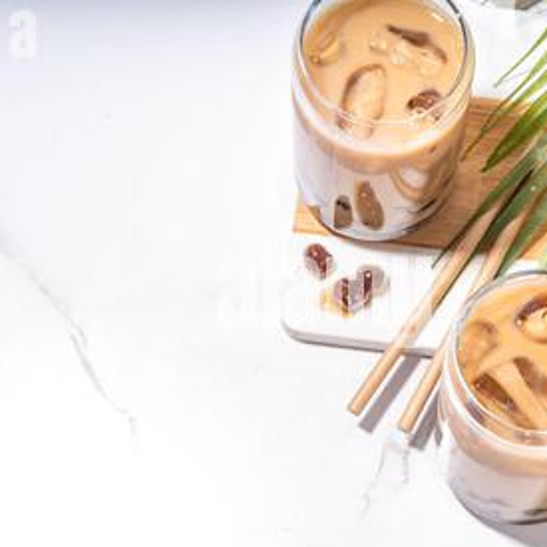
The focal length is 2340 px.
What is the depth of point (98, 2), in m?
1.115
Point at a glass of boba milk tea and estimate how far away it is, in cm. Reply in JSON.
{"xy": [532, 394], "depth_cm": 95.2}
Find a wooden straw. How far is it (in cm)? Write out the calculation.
Location: (444, 345)
Edge pixels: (402, 430), (520, 215)
Size in the image = √((520 - 402)² + (430 - 215)²) = 245 px
Real size ≈ 10.7 cm
Depth = focal length × real size / size in the image = 2340 × 10.7 / 245 = 102.2 cm
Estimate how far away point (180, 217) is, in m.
1.077
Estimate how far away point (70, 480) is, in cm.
103.5
